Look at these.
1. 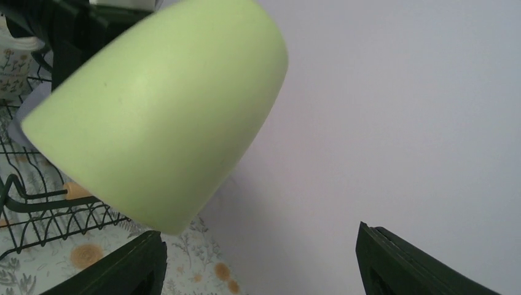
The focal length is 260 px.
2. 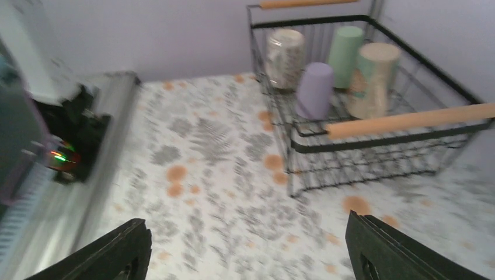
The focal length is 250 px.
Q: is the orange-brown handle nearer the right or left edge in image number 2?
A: Right.
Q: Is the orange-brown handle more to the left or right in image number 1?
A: Left.
